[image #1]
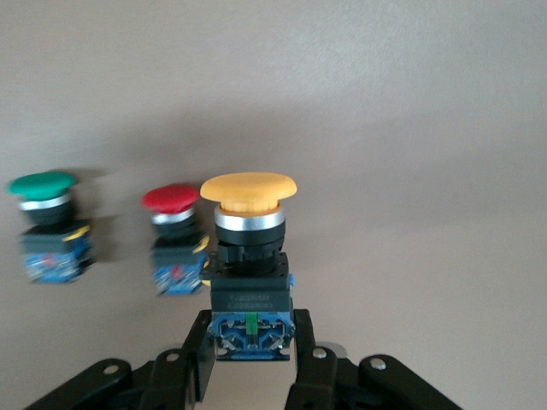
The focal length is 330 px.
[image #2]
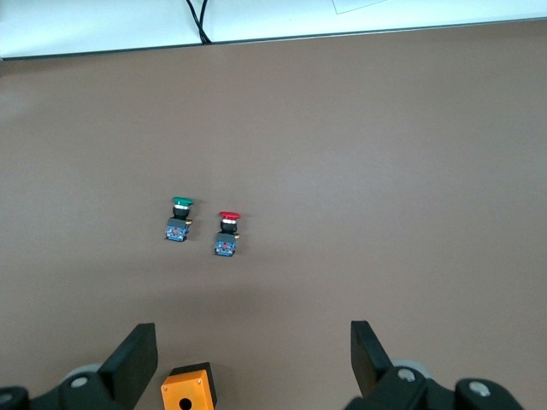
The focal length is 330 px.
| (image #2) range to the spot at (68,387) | 10.0 centimeters. |
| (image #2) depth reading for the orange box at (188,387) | 54.9 centimeters. |
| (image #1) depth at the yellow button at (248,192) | 13.7 centimeters. |
